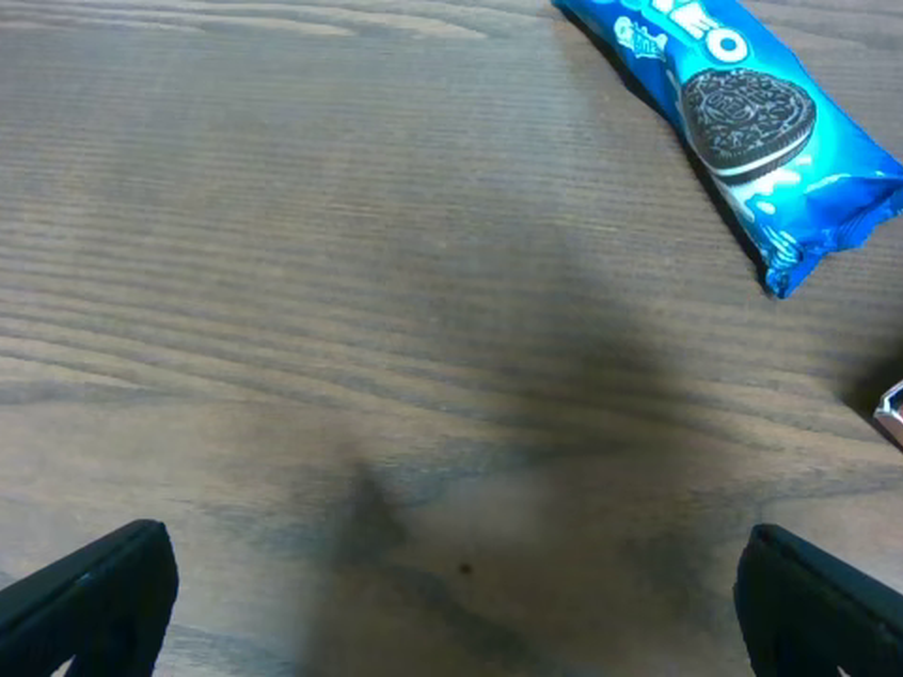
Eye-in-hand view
How much do the fingers need to go left or right to get in line with the blue Oreo packet?
=> 4.3 inches to the right.
What's the depth to the blue Oreo packet?
=> 7.1 inches.
Compute the up-down displacement of the blue Oreo packet from the gripper's pointing axis in the end effector's frame.
=> 1.3 inches up.
